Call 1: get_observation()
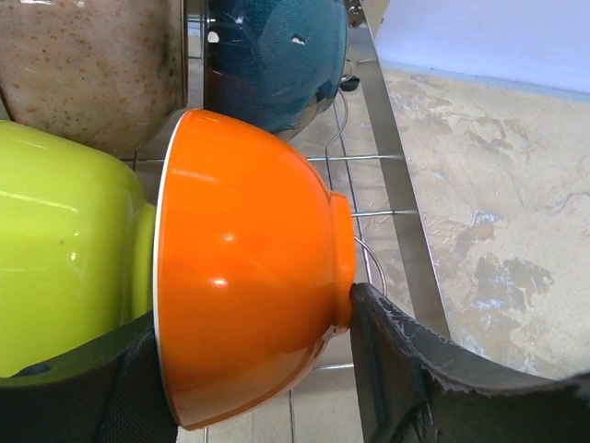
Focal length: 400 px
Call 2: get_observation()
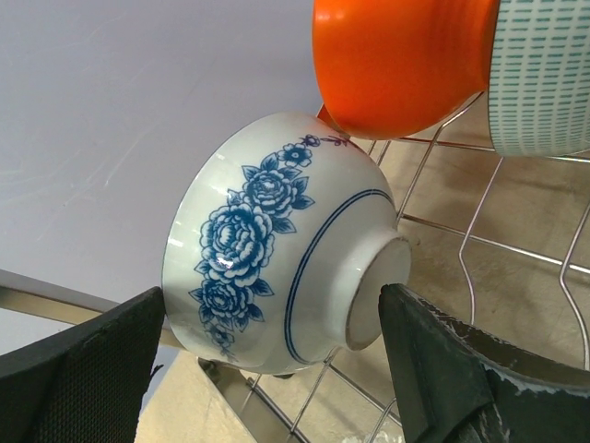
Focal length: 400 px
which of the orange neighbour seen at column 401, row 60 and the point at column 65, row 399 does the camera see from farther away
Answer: From the camera's viewpoint, the farther of the orange neighbour seen at column 401, row 60 and the point at column 65, row 399 is the orange neighbour seen at column 401, row 60.
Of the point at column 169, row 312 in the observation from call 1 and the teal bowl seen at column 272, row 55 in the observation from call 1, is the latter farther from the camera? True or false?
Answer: true
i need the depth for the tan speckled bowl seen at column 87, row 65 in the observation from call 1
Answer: The tan speckled bowl seen at column 87, row 65 in the observation from call 1 has a depth from the camera of 15.0 cm.
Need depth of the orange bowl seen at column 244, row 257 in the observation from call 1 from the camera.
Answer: The orange bowl seen at column 244, row 257 in the observation from call 1 appears at a camera distance of 10.4 cm.
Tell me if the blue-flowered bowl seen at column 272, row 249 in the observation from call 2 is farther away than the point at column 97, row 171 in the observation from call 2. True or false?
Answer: false
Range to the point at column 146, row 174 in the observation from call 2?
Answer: From the lens, the point at column 146, row 174 in the observation from call 2 is about 33.7 cm away.
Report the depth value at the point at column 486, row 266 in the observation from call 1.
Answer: The point at column 486, row 266 in the observation from call 1 sits 28.0 cm from the camera.
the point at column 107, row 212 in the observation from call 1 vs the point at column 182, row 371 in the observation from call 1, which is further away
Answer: Of the point at column 107, row 212 in the observation from call 1 and the point at column 182, row 371 in the observation from call 1, the one sitting further away is the point at column 107, row 212 in the observation from call 1.
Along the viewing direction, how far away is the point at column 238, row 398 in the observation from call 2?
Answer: From the lens, the point at column 238, row 398 in the observation from call 2 is about 20.0 cm away.
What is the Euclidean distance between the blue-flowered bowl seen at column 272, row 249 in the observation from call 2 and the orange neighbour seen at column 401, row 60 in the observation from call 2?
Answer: Straight-line distance, the blue-flowered bowl seen at column 272, row 249 in the observation from call 2 to the orange neighbour seen at column 401, row 60 in the observation from call 2: 9.1 cm.
